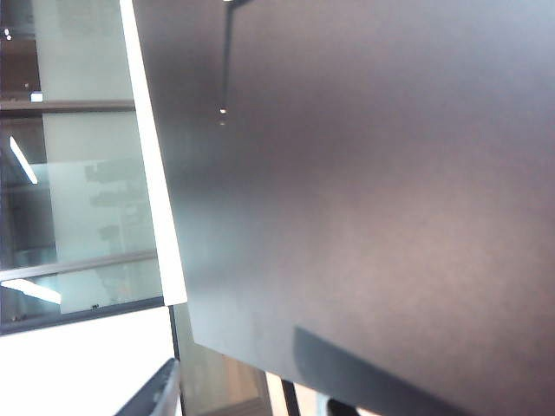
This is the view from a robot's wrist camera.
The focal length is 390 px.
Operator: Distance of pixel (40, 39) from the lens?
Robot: approximately 2067mm
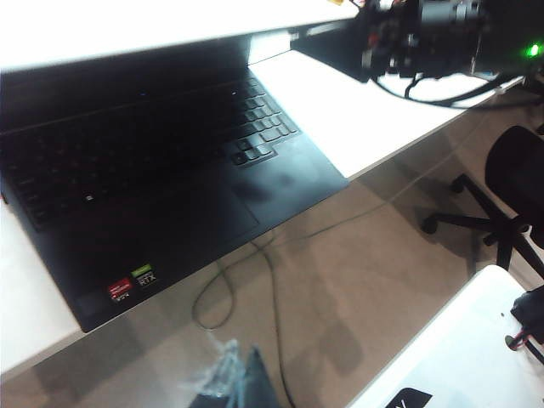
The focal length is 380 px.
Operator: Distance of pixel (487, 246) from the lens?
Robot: approximately 1784mm
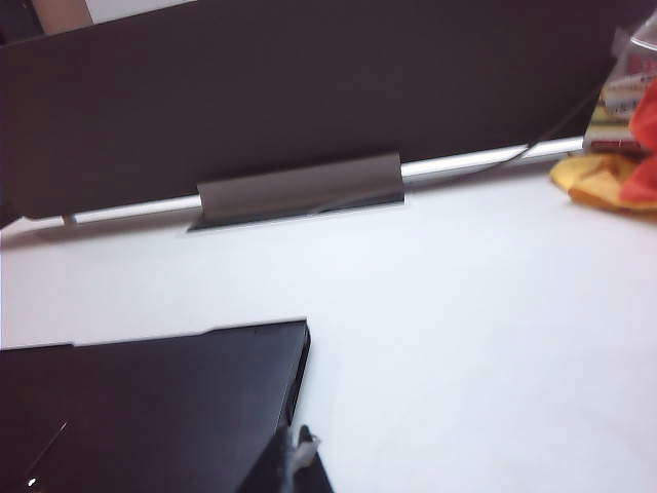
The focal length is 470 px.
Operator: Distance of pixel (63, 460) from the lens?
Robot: approximately 347mm
